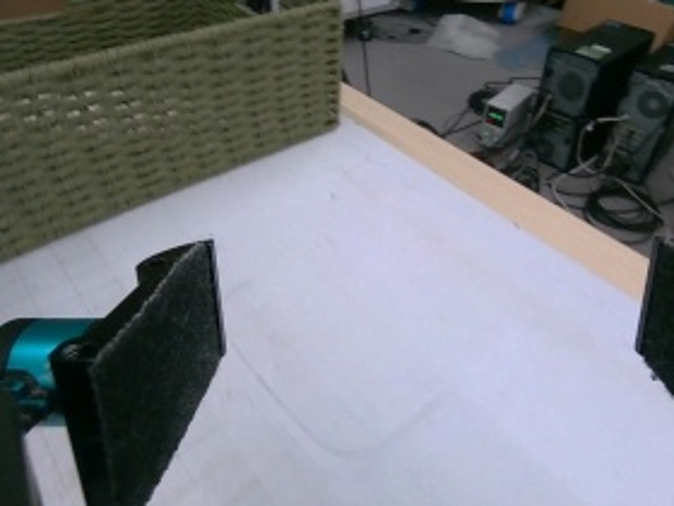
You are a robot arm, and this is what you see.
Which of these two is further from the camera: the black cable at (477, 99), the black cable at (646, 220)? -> black cable at (477, 99)
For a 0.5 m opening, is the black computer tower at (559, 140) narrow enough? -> yes
